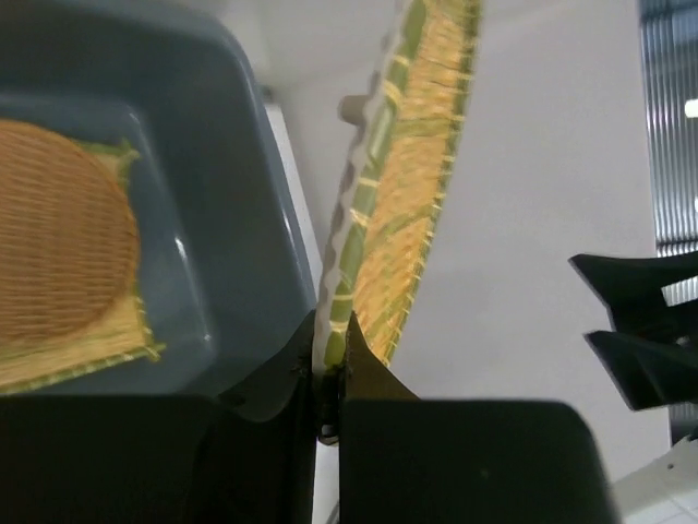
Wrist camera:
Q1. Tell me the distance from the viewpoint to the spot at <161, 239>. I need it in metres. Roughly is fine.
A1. 0.47 m

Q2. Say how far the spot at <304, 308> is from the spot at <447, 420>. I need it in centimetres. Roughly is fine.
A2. 45 cm

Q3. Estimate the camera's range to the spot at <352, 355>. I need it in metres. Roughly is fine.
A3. 0.10 m

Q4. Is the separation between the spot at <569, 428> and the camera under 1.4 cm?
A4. no

